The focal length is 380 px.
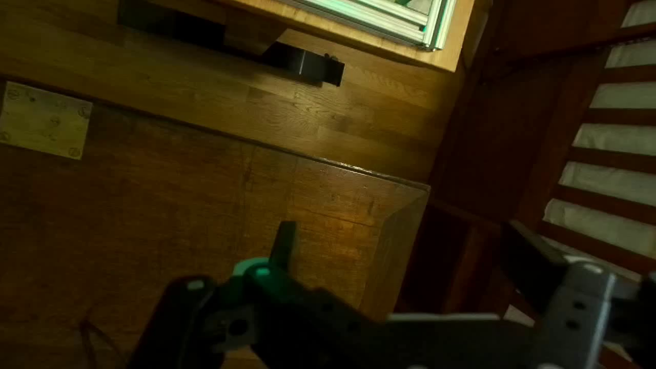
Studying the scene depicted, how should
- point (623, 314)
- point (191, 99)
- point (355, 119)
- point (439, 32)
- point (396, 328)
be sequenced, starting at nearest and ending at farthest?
point (396, 328), point (623, 314), point (439, 32), point (191, 99), point (355, 119)

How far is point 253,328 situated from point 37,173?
584mm

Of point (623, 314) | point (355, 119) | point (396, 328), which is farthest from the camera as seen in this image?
point (355, 119)

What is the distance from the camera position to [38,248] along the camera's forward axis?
0.559 m

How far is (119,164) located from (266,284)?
552 mm

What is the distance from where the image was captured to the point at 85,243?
22.70 inches

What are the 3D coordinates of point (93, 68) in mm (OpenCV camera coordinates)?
(-724, -362, 1154)

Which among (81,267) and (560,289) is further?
(81,267)

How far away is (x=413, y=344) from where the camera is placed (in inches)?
3.17

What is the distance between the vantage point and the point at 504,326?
0.093 m

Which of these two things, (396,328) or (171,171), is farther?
(171,171)

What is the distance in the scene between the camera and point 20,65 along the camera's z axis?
1.105 m

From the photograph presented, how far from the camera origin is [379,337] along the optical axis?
0.081m

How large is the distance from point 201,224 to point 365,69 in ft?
3.251

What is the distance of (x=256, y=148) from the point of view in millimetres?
620

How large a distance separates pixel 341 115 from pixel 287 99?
0.699ft

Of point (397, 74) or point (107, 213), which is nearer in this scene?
point (107, 213)

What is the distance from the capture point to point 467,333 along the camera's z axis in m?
0.091

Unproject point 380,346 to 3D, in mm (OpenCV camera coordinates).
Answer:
(10, 33, 77)

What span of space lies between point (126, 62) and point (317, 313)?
1.324 m

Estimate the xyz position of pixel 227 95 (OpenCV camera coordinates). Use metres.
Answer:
(-0.346, -0.311, 1.280)

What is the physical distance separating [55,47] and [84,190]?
0.828m

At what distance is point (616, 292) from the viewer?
11.1 centimetres
